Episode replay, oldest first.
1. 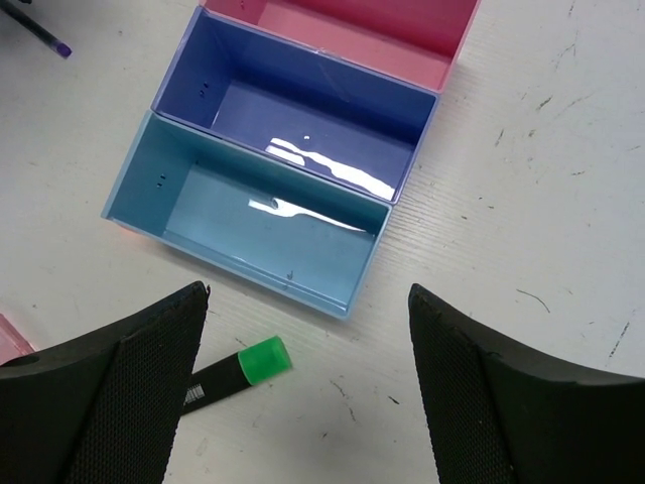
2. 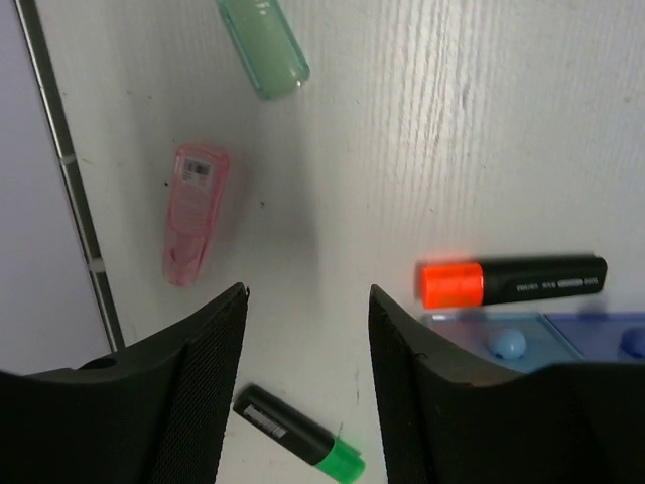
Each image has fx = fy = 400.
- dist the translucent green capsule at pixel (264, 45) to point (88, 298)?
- approx 7.3 in
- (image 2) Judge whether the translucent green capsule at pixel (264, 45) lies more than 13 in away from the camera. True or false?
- False.
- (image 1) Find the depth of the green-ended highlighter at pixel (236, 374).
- Somewhere near 11.5 in.
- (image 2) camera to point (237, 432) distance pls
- 11.5 in or so.
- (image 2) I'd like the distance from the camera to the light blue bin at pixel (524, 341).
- The camera is 8.3 in from the light blue bin at pixel (524, 341).
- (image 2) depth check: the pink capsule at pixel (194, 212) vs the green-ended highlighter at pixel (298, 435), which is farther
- The green-ended highlighter, I'd say.
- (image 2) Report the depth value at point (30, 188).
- Depth: 8.6 in.
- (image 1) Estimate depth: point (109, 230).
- Close to 12.7 in.
